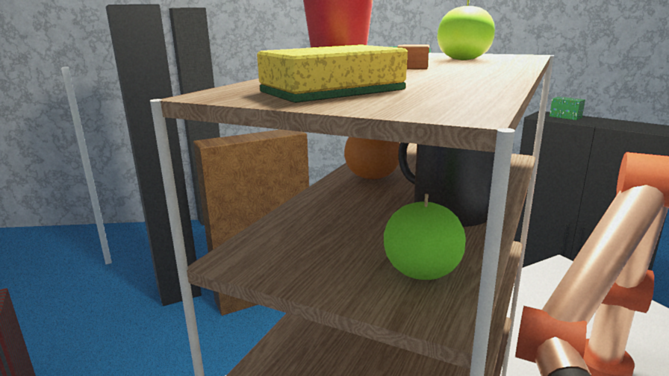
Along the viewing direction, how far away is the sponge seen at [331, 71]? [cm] About 32.2cm
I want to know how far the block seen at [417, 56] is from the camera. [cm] About 48.5cm
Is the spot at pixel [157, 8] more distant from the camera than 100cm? Yes
